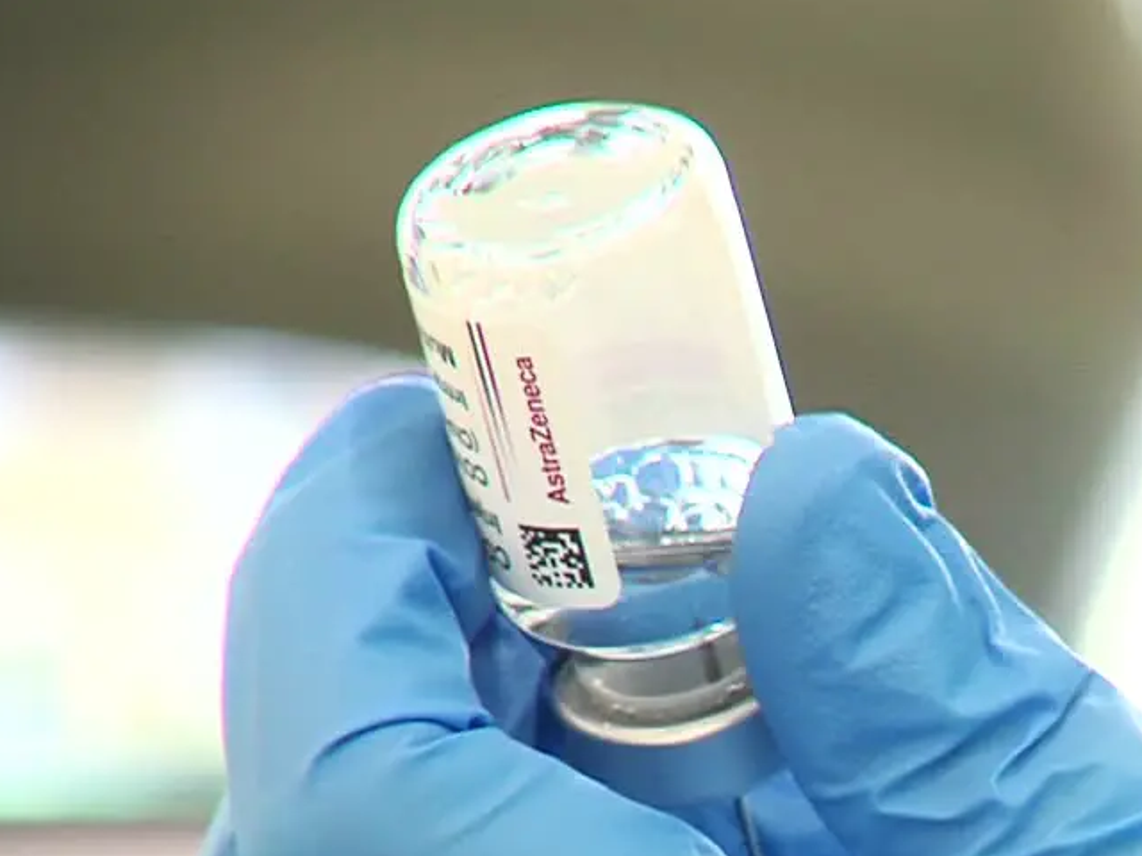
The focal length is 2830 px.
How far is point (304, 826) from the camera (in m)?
0.20
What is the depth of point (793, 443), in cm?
19.8
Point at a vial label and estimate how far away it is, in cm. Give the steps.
Pixel: (521, 459)
Opposite edges: (443, 307), (580, 607)
Apparent size = √((580 − 443)² + (607 − 307)²) = 330 px
Real size ≈ 2.2 cm
Distance = focal length × real size ÷ apparent size = 2830 × 2.2 ÷ 330 = 18.9 cm
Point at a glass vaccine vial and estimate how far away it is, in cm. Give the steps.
Pixel: (607, 418)
Opposite edges: (554, 109), (677, 801)
Apparent size = √((677 − 554)² + (801 − 109)²) = 703 px
Real size ≈ 4.8 cm
Distance = focal length × real size ÷ apparent size = 2830 × 4.8 ÷ 703 = 19.3 cm
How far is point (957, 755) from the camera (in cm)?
20.5
